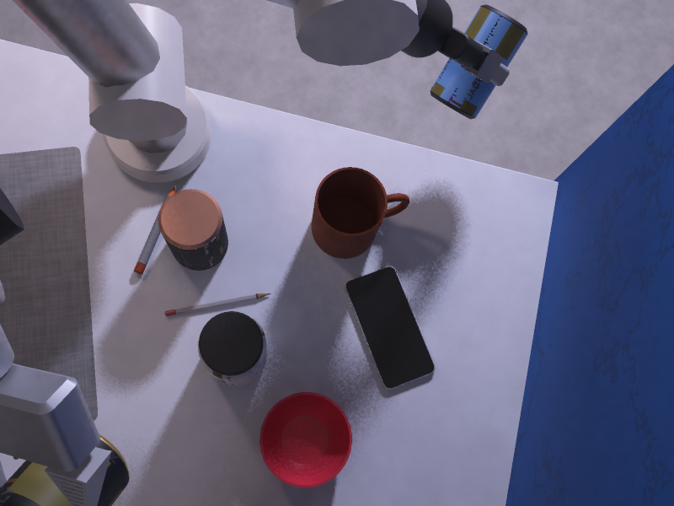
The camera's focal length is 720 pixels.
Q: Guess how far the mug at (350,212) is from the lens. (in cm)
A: 96.0
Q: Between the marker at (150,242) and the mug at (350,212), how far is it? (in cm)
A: 26.5
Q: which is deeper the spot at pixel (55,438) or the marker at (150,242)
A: marker at (150,242)
